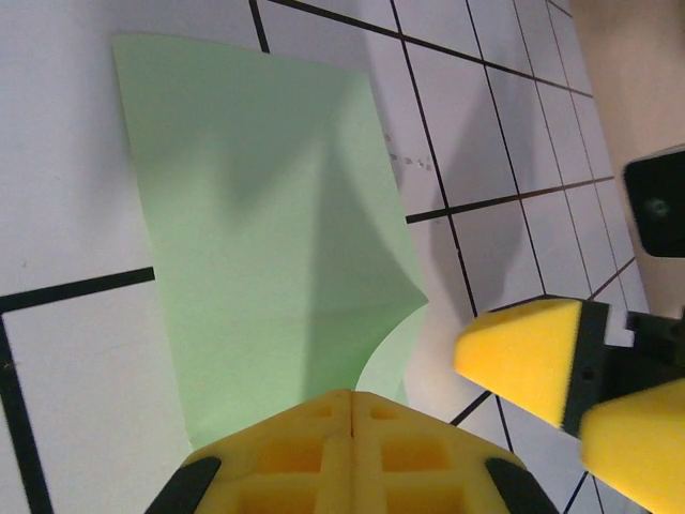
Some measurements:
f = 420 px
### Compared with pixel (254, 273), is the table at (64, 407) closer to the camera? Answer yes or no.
Yes

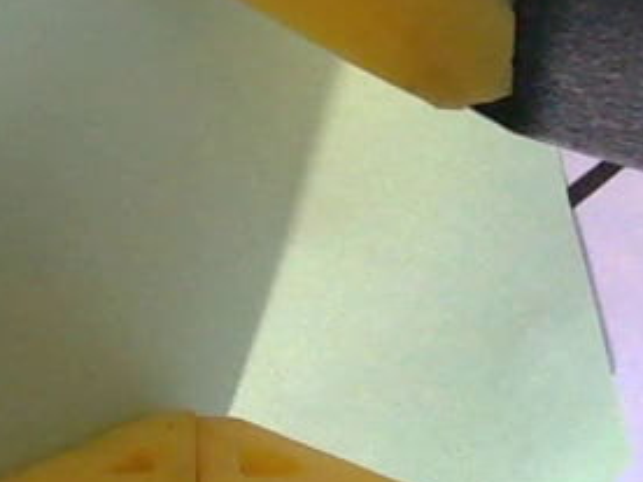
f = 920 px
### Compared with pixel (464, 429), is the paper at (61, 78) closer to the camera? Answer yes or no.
Yes

